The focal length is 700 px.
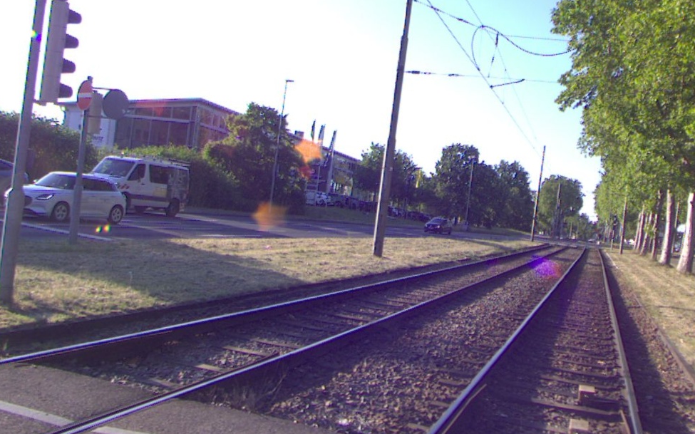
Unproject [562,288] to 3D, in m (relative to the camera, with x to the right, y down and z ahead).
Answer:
(6.83, 2.20, 21.83)

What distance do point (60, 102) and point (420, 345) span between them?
204 inches

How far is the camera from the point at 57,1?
7.92 m

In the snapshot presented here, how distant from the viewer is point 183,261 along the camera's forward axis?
48.2 ft

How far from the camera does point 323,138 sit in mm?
70475

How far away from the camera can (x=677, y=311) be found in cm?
1631

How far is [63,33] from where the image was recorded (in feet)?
25.9

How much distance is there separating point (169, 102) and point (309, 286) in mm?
64791

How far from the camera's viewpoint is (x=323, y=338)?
9.42 meters

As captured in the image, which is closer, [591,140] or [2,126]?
[2,126]

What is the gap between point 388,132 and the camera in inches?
858

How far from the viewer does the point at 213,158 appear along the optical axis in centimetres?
5460

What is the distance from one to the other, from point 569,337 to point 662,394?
3.94 m

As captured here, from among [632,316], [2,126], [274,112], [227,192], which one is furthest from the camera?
[274,112]

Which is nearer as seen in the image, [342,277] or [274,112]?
[342,277]

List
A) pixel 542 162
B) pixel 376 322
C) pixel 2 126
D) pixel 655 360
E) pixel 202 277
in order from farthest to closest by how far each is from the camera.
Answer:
pixel 542 162
pixel 2 126
pixel 202 277
pixel 376 322
pixel 655 360

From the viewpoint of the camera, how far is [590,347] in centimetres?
1087

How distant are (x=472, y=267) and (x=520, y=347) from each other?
16.3 meters

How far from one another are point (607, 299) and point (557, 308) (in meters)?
4.16

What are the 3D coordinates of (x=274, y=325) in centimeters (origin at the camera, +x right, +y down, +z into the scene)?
(-101, 146, 992)

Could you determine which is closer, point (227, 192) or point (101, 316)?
point (101, 316)

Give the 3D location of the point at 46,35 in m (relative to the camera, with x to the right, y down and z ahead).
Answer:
(-3.24, -1.89, 7.87)

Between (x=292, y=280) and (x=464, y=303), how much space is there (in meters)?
3.96
